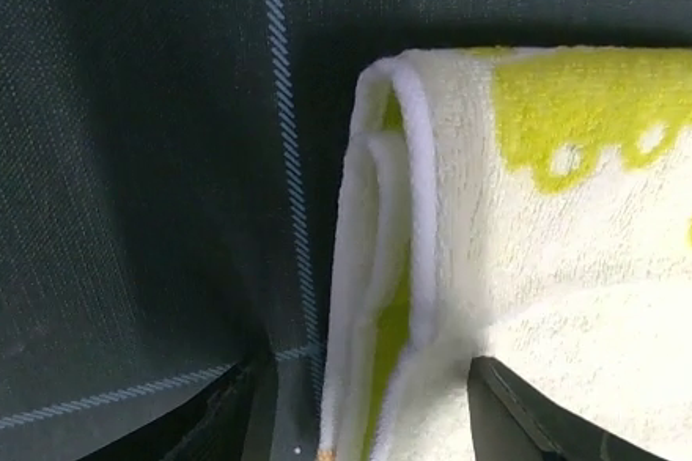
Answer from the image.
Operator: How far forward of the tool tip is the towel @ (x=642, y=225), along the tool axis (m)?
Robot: 0.021
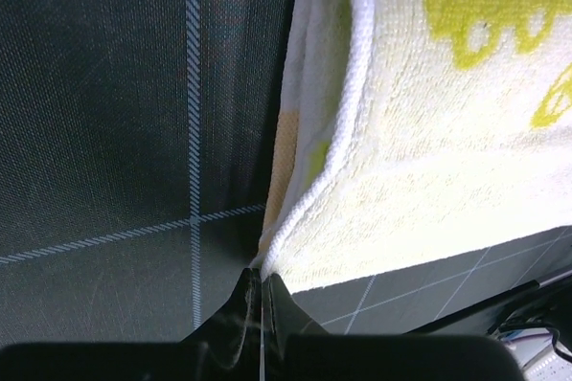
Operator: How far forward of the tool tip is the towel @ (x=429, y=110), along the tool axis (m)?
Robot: 0.034
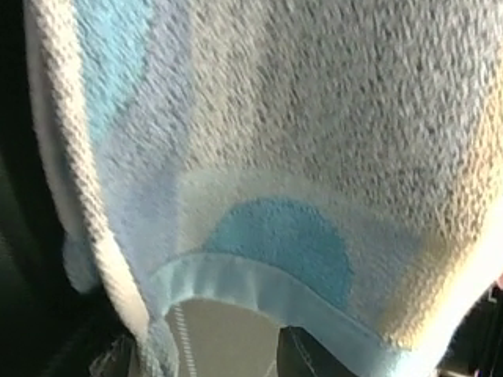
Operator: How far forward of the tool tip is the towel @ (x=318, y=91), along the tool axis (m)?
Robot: 0.021
